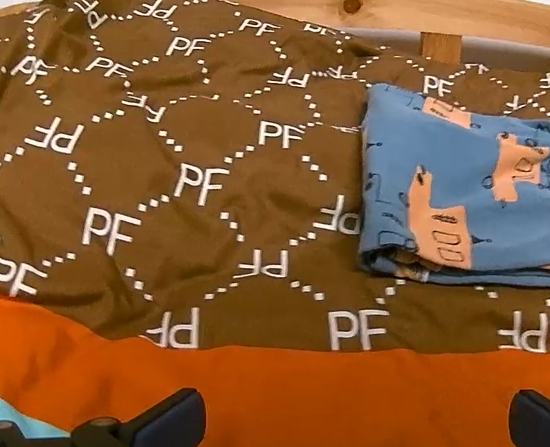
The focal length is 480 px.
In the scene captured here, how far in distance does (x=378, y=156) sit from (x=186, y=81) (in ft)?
0.593

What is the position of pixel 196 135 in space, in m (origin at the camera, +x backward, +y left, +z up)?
(-0.330, 0.056, 0.062)

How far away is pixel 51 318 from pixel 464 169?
271 mm

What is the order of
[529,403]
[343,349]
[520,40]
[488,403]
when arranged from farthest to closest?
1. [520,40]
2. [343,349]
3. [488,403]
4. [529,403]

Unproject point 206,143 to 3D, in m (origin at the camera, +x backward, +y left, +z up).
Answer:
(-0.327, 0.049, 0.056)

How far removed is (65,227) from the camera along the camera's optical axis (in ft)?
0.859

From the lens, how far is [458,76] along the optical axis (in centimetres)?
47.4

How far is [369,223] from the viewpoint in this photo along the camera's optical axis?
262mm

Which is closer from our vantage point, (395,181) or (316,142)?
(395,181)

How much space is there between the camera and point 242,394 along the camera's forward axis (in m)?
0.222

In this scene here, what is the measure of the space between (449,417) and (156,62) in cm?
35.1

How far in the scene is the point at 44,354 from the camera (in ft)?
0.691

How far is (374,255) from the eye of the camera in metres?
0.263

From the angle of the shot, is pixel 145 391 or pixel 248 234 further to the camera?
pixel 248 234

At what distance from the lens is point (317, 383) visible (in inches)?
8.94

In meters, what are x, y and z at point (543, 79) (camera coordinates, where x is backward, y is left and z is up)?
(-0.486, -0.310, 0.183)

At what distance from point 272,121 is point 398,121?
9.4cm

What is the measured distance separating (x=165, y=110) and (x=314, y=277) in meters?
0.170

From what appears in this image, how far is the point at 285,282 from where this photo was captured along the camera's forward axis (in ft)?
0.926

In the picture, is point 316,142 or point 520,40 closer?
point 316,142

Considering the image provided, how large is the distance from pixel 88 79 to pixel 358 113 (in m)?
0.238

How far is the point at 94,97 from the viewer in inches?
12.40

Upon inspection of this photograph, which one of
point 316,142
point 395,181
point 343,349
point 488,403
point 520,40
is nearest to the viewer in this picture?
point 488,403
